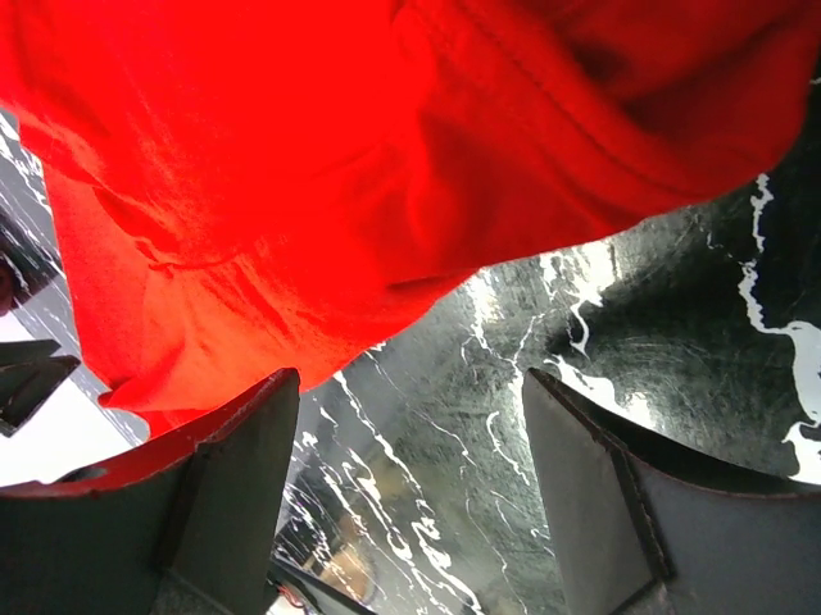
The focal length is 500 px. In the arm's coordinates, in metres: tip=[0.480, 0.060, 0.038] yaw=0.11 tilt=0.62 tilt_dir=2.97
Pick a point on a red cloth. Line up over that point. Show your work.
Red cloth: pixel (277, 176)
Spot straight below the gripper: (458, 325)
Error right in the image ≈ -0.061 m
Error up in the image ≈ 0.042 m
Image right, in the arm's axes = (cos(yaw), sin(yaw)) = (cos(0.11), sin(0.11)) = (0.994, 0.110)
Image up, in the arm's axes = (-sin(yaw), cos(yaw)) = (-0.110, 0.994)
Move = error right × image right + error up × image up = -0.061 × (0.994, 0.110) + 0.042 × (-0.110, 0.994) = (-0.065, 0.035) m
New position = tip + move = (0.480, 0.060) + (-0.065, 0.035) = (0.415, 0.095) m
Length of the move = √((-0.065)² + 0.035²) = 0.074 m
Lined up before the move (within 0.02 m)? 0.074 ≥ 0.02, so no
